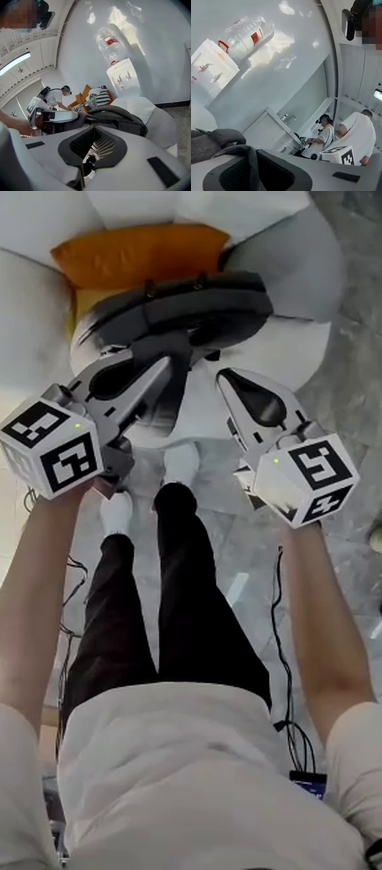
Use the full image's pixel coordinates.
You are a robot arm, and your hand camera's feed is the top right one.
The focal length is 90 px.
please estimate depth for the spot at pixel (324, 98)
No need to be exact. -> 10 ft.
What's the depth to the spot at pixel (328, 113)? No need to be exact. -> 13 ft.
I'd like the distance from the camera to the spot at pixel (299, 38). No need to be exact. -> 4 ft.
Say the depth of the spot at pixel (253, 33). No need to be exact. -> 2 ft.
depth check: the spot at pixel (302, 177) beyond the spot at pixel (298, 145)? -> No.
Does the spot at pixel (300, 98) fall at a range of less than 3 ft from the camera? -> No.
How far is the spot at pixel (298, 145) from the spot at pixel (324, 98)? No need to be exact. -> 7 ft.
